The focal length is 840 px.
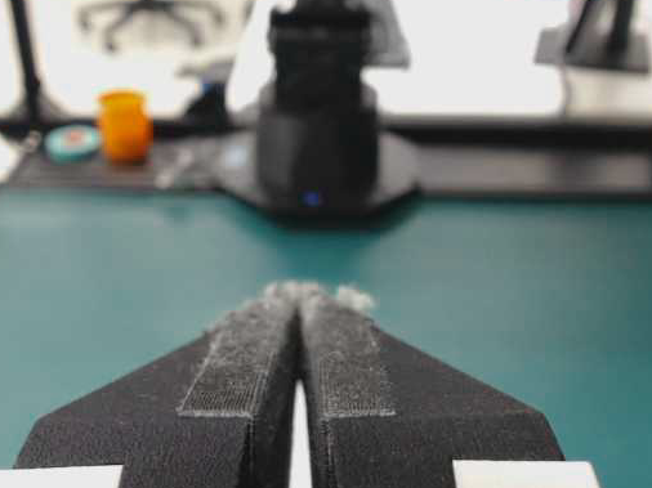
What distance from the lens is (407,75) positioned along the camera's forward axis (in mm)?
1110

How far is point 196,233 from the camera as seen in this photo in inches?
30.25

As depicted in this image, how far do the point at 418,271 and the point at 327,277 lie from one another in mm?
79

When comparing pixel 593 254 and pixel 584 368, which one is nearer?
pixel 584 368

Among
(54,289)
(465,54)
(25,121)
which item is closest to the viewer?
(54,289)

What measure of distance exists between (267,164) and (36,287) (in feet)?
0.821

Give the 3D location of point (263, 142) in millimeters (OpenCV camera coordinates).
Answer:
(-60, -98, 809)

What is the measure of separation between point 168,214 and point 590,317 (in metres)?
0.394

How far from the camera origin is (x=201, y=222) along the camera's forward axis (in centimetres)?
78.8

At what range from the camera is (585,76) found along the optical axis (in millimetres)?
1122

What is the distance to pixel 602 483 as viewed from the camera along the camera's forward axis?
51.0 centimetres

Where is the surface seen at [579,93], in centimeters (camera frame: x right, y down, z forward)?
(31.8, -18.9, 106.7)

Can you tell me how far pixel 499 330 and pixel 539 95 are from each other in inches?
19.42

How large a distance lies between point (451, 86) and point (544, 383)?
56.2cm

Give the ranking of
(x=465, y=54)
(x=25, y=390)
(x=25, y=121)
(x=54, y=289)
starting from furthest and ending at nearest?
1. (x=465, y=54)
2. (x=25, y=121)
3. (x=54, y=289)
4. (x=25, y=390)

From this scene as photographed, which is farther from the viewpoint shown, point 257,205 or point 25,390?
point 257,205

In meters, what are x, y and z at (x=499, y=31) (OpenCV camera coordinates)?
(0.250, -0.306, 1.227)

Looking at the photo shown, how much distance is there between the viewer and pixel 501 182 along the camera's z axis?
2.861ft

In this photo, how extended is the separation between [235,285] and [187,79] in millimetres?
541

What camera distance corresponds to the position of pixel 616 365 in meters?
0.614

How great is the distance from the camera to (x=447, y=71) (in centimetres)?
111.9

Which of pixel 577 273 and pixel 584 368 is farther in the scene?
pixel 577 273

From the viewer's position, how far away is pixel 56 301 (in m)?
0.667
